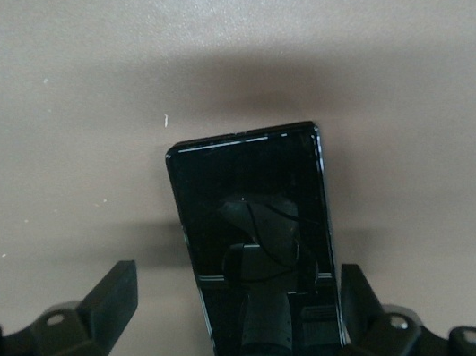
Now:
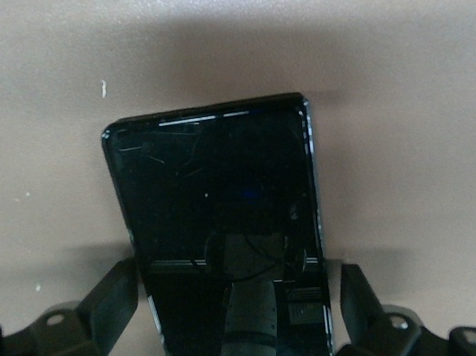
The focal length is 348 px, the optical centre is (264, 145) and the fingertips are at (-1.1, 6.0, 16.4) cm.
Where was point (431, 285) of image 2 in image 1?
[416, 269]
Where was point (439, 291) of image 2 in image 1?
[424, 274]
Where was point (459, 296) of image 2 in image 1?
[442, 279]
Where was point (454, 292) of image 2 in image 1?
[437, 276]
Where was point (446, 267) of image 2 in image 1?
[429, 254]
